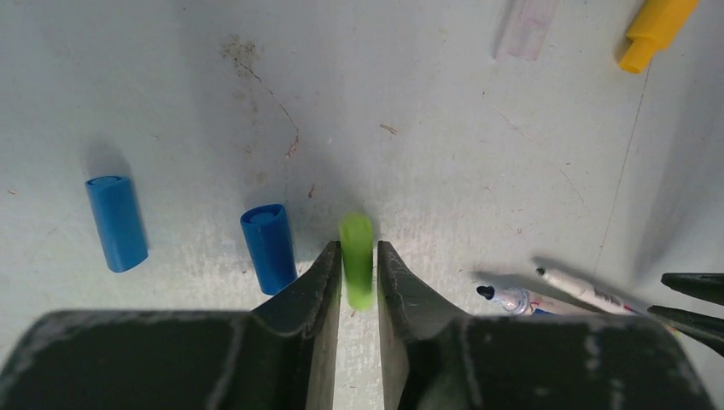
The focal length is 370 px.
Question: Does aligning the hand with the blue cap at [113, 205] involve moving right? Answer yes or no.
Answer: no

